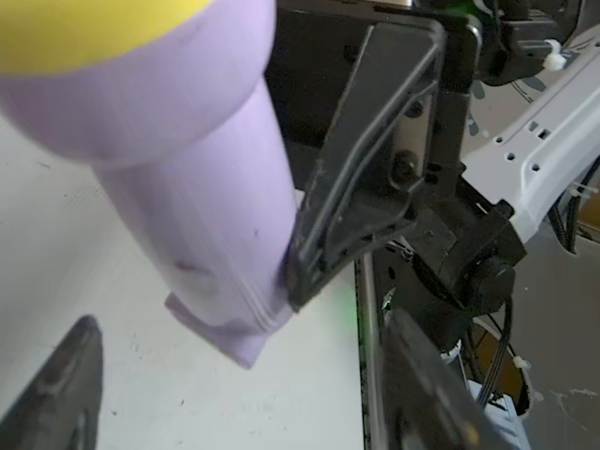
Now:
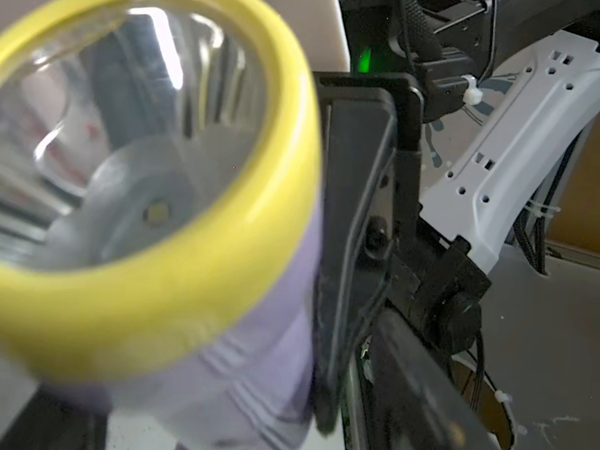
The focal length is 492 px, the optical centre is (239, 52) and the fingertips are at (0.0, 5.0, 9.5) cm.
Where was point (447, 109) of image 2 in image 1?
[524, 73]
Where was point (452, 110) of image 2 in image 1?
[525, 76]
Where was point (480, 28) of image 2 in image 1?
out of view
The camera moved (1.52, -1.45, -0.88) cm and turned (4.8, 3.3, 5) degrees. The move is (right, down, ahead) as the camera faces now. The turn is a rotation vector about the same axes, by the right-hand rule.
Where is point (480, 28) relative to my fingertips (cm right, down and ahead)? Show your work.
Match in image 1: out of view, so can't triangulate
Estimated depth: about 28.8 cm
Right of the camera = (x - centre x) * depth / focal length = (480 - 239) * 28.8 / 492 = 14.1 cm
Down from the camera = (y - centre y) * depth / focal length = (28 - 52) * 28.8 / 492 = -1.4 cm
Offset = (right, down, depth) - fingertips = (14.1, -1.4, 28.8) - (0.0, 5.0, 9.5) = (14.1, -6.4, 19.3) cm
Would closing now pinch that exact spot? no
